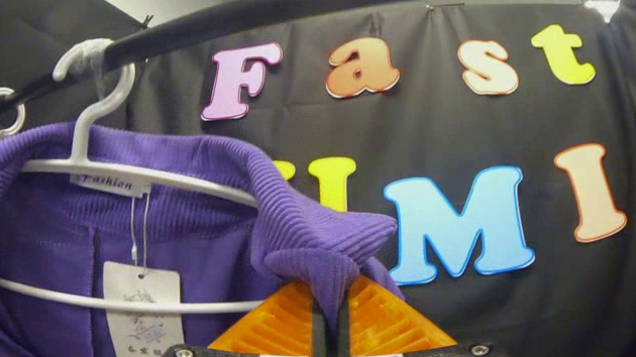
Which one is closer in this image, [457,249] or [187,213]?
[187,213]

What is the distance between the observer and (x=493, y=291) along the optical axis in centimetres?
62.0

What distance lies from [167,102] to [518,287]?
4.084 ft

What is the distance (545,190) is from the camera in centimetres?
64.6

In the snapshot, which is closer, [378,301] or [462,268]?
[378,301]

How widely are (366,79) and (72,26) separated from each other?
108.4cm

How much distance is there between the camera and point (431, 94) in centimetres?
84.2

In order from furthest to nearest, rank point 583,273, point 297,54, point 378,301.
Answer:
1. point 297,54
2. point 583,273
3. point 378,301

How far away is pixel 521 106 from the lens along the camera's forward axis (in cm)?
74.0

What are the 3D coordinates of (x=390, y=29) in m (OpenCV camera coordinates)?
(0.248, -0.569, 0.980)

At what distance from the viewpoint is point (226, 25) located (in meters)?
0.127

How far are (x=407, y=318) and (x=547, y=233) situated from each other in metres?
0.719

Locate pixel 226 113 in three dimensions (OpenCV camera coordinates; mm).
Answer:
(-295, -228, 995)

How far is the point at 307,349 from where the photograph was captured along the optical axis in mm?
91

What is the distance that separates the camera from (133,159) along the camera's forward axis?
0.179m

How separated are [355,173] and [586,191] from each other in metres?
0.600

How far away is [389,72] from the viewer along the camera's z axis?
0.908 m

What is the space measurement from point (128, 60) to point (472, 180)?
0.751 meters

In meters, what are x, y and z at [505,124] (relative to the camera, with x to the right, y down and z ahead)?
(0.490, -0.141, 0.740)

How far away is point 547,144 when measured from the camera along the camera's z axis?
0.678 m

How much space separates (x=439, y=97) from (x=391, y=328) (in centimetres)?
85.4

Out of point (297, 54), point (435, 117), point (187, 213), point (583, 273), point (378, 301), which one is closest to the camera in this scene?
point (378, 301)

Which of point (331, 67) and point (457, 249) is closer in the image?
point (457, 249)
